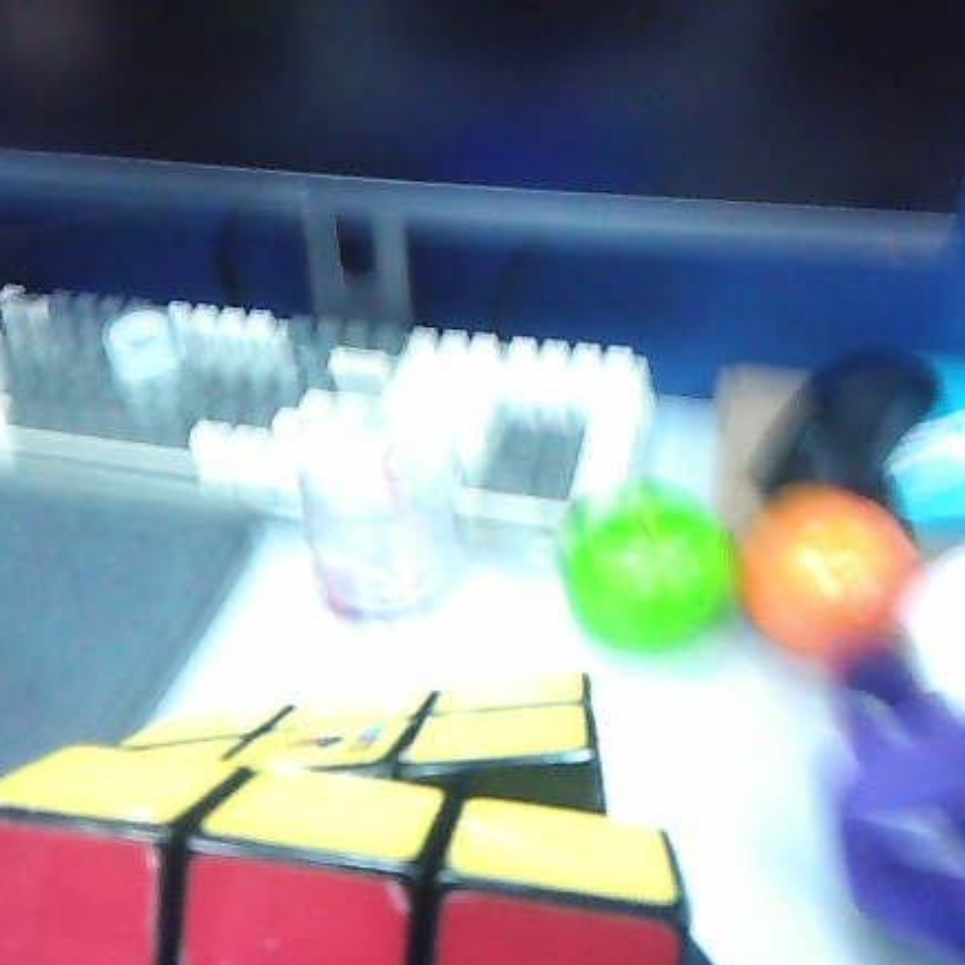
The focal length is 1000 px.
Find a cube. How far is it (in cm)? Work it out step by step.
Position in the image: (561, 917)
Edge pixels: (437, 928), (681, 950)
Apparent size = sqrt((681 - 437)^2 + (950 - 928)^2) = 245 px
True size: about 1.7 cm
Depth = focal length * true size / apparent size = 1000 * 1.7 / 245 = 6.9 cm
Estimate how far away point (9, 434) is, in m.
0.628
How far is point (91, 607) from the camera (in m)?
0.521
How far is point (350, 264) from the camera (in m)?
0.612
